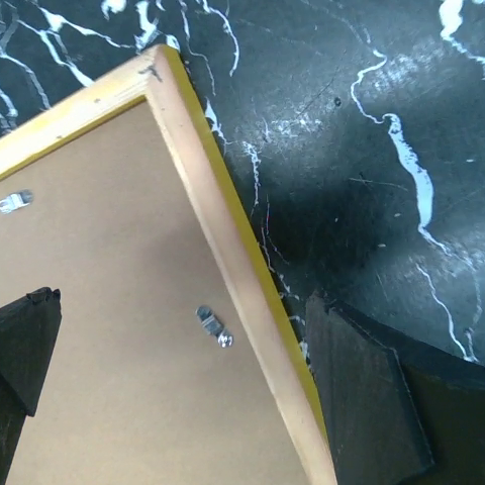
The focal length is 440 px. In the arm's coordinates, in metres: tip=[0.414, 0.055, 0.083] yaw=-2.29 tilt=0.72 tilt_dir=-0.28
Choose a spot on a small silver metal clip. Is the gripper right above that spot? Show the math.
Small silver metal clip: at (211, 323)
Going straight down, the gripper lands at: (226, 258)
Offset right in the picture ≈ -0.008 m
Offset up in the picture ≈ -0.035 m
Picture right, in the arm's axes = (cos(yaw), sin(yaw)) = (cos(-2.29), sin(-2.29)) = (-0.659, -0.752)
Picture up, in the arm's axes = (-sin(yaw), cos(yaw)) = (0.752, -0.659)
Move = offset right × picture right + offset up × picture up = -0.008 × (-0.659, -0.752) + (-0.035) × (0.752, -0.659) = (-0.021, 0.029) m
New position = tip + move = (0.414, 0.055) + (-0.021, 0.029) = (0.393, 0.084) m
Distance to move = √((-0.021)² + 0.029²) = 0.036 m
Lined up (within 0.02 m)? 0.036 ≥ 0.02, so no
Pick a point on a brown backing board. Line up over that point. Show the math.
Brown backing board: at (158, 413)
Going straight down, the gripper lands at: (226, 258)
Offset right in the picture ≈ -0.040 m
Offset up in the picture ≈ -0.094 m
Picture right, in the arm's axes = (cos(yaw), sin(yaw)) = (cos(-2.29), sin(-2.29)) = (-0.659, -0.752)
Picture up, in the arm's axes = (-sin(yaw), cos(yaw)) = (0.752, -0.659)
Move = offset right × picture right + offset up × picture up = -0.040 × (-0.659, -0.752) + (-0.094) × (0.752, -0.659) = (-0.044, 0.092) m
New position = tip + move = (0.414, 0.055) + (-0.044, 0.092) = (0.370, 0.147) m
Distance to move = √((-0.044)² + 0.092²) = 0.102 m
Already lined up (within 0.02 m)? 0.102 ≥ 0.02, so no
